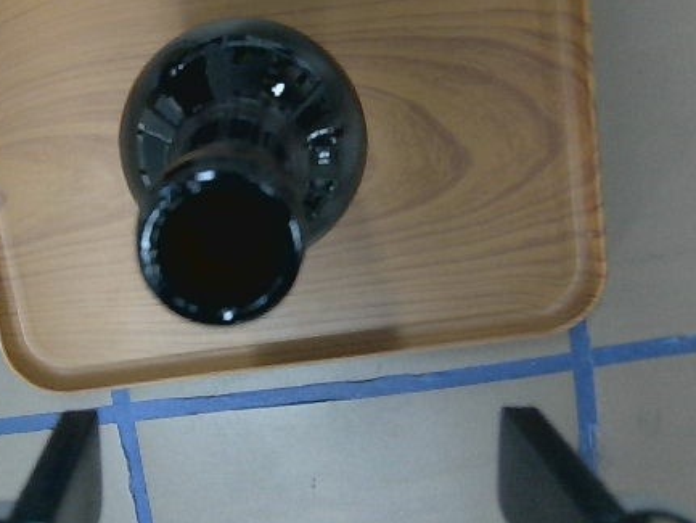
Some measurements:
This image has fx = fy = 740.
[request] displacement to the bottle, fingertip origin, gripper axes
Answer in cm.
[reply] Left: 1.1 cm; up: 6.4 cm; forward: 0.9 cm.
